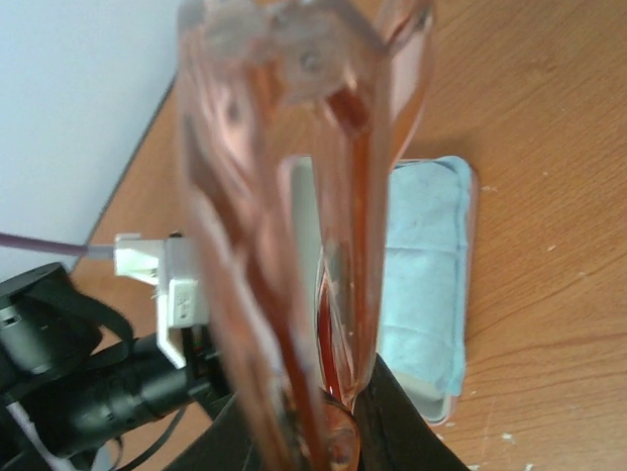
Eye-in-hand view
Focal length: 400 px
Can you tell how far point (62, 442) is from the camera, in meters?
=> 0.249
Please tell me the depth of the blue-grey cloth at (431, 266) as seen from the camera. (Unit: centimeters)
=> 24.6
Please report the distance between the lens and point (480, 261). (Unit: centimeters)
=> 23.4
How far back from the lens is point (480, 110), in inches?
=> 9.0
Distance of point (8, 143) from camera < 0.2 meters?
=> no
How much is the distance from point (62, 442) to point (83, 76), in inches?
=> 14.6
